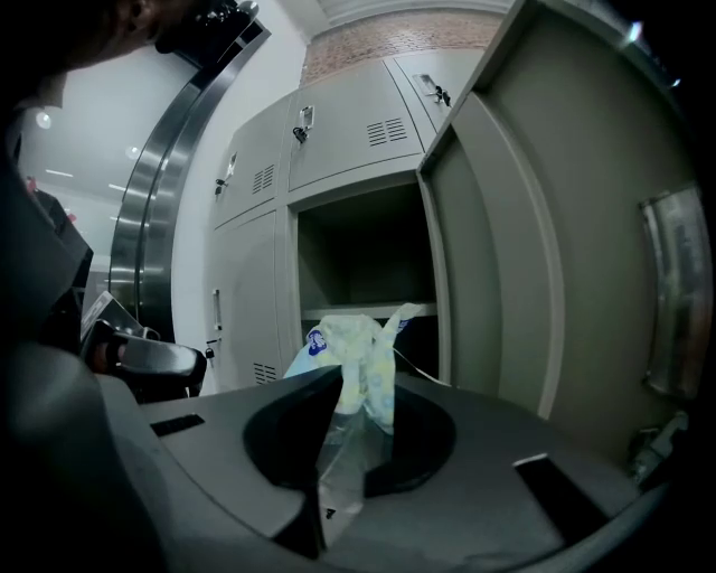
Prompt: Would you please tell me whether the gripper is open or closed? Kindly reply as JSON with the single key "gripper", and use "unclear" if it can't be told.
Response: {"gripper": "unclear"}

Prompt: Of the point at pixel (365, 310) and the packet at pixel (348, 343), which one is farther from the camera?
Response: The point at pixel (365, 310).

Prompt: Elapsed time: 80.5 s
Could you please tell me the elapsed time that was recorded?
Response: 80.5 s

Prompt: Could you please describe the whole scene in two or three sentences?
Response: A wide-angle wrist camera looks toward a bank of grey metal lockers with vents, handles and keys, one compartment of which is open and dark inside. A crinkled plastic item with a pale yellow and blue pattern is in front of the lockers, at the gripper. There is a brick surface above the lockers, and a white wall and shiny metal frame to the left.

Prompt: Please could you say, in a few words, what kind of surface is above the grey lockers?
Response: A brick surface

